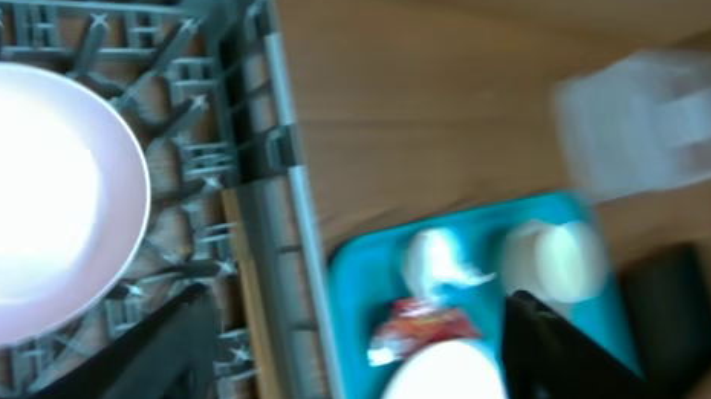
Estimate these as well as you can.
(1) How far apart sideways are the gripper tips and the grey dish rack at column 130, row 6, and in what direction?
Solution: left 17.4 cm
(2) tcp to the grey dish rack along the approach axis, how far
Solution: 30.6 cm
